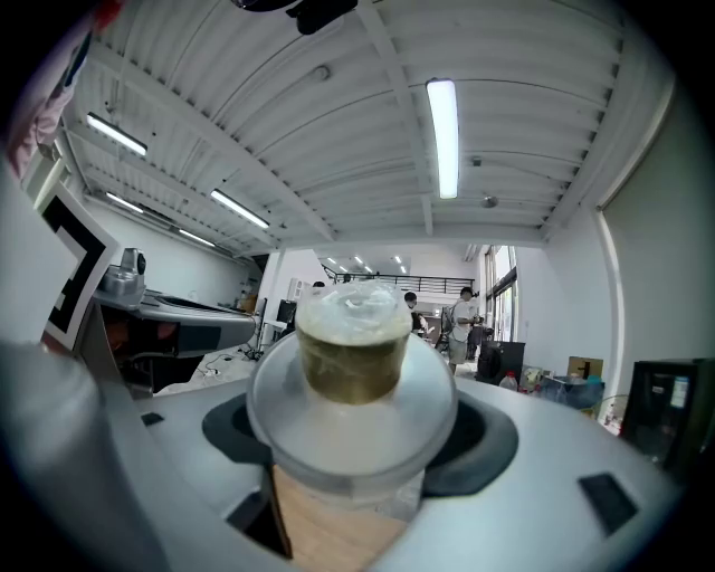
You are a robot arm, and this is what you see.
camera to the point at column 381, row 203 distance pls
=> 2.20 m
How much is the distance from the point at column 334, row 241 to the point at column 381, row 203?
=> 1.25 m
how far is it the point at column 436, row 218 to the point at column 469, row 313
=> 1.50 m
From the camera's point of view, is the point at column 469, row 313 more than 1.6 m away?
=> yes
